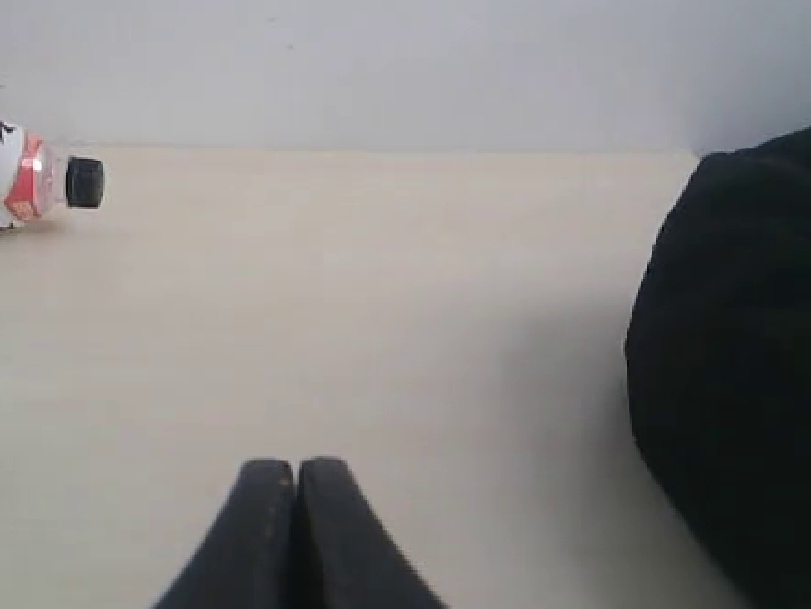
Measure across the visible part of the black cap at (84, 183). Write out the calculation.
True size ≈ 2.8 cm
Opposite edges: (82, 205), (87, 159)
Size in the image = sqrt((87 - 82)^2 + (205 - 159)^2) = 46 px
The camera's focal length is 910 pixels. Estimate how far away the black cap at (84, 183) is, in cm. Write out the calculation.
Depth = focal length * true size / size in the image = 910 * 2.8 / 46 = 55.4 cm
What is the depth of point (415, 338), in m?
0.488
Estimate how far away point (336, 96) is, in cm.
68.1
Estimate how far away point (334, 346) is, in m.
0.479
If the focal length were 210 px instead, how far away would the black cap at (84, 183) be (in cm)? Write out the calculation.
Depth = focal length * true size / size in the image = 210 * 2.8 / 46 = 12.8 cm
